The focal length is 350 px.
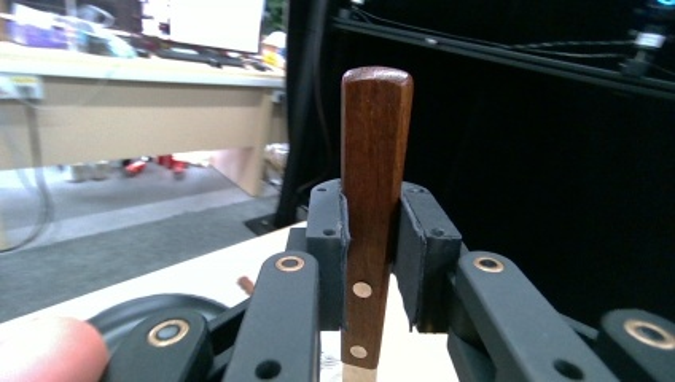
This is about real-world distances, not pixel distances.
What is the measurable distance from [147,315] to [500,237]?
3.832ft

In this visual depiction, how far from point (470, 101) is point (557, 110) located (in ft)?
0.894

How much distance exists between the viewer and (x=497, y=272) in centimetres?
7.0

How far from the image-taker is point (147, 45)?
1.741 metres

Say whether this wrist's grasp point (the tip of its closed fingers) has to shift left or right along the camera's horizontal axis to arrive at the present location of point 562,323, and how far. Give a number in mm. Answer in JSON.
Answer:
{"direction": "right", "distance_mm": 27}

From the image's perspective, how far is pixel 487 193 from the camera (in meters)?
1.239

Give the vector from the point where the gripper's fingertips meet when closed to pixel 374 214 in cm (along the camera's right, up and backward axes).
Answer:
(0.1, 0.1, 1.7)

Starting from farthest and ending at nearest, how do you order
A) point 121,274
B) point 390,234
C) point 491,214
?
point 121,274
point 491,214
point 390,234

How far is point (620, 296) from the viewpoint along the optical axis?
3.495 ft

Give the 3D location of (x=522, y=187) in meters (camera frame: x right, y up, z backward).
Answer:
(0.629, 0.015, -1.168)

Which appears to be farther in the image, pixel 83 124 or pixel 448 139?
pixel 83 124

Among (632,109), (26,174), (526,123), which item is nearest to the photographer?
(632,109)

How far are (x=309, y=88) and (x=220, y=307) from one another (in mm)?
1261

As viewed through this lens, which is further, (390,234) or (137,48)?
(137,48)

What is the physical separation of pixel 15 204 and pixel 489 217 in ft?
7.224

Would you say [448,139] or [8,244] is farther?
[8,244]

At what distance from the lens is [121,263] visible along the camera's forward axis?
1.498 metres

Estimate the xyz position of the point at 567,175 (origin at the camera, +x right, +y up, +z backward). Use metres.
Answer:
(0.727, 0.049, -1.086)

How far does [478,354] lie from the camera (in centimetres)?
6.9

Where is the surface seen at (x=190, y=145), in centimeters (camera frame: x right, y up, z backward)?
(-79.0, 24.5, -184.7)

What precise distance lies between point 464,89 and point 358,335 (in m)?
1.252

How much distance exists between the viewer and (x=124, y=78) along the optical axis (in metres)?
1.473

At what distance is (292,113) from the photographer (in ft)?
5.323

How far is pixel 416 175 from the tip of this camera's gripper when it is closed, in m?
1.321

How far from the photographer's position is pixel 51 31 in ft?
4.741

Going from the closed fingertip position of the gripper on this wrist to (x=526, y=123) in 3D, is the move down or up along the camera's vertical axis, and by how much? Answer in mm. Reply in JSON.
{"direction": "up", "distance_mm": 230}

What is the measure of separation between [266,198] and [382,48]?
4.287 ft
